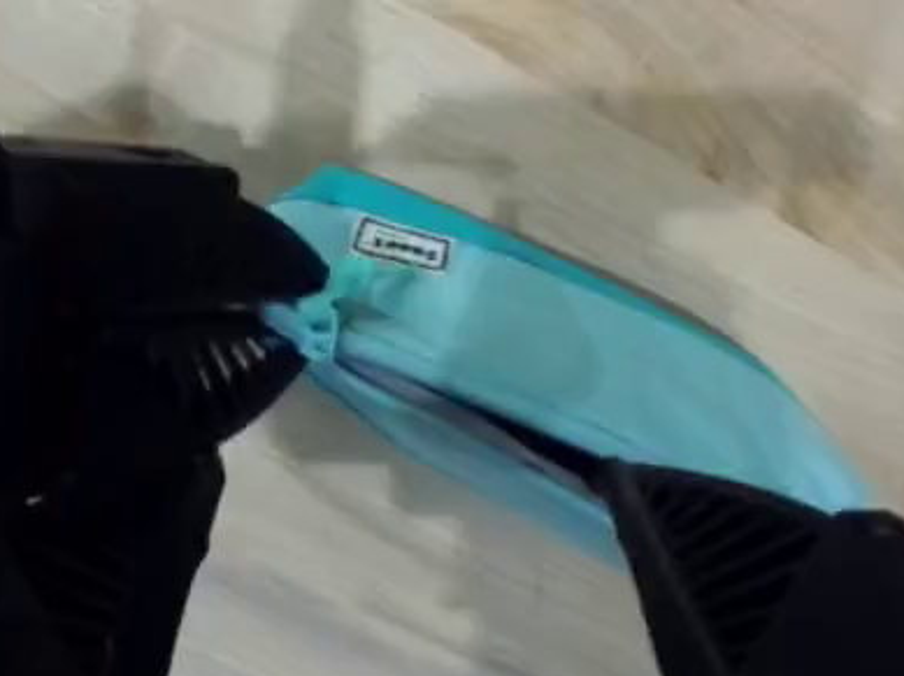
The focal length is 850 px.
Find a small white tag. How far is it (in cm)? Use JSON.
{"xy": [391, 242], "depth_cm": 28.5}
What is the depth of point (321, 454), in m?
0.358
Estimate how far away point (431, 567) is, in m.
0.372
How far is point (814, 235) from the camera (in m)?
0.328
